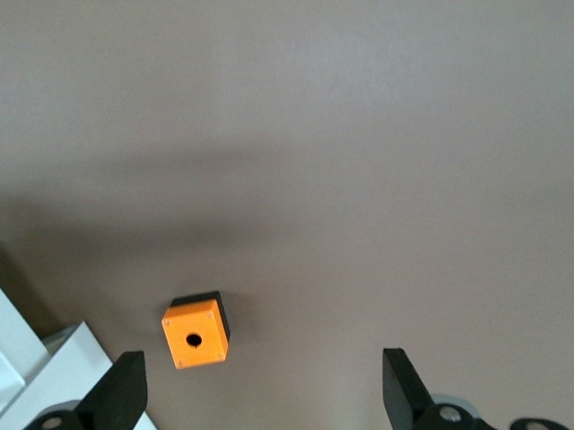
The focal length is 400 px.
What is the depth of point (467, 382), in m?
0.655
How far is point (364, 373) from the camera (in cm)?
64.6
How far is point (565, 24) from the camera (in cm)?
51.6
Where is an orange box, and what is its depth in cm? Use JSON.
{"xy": [195, 322], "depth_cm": 54.7}
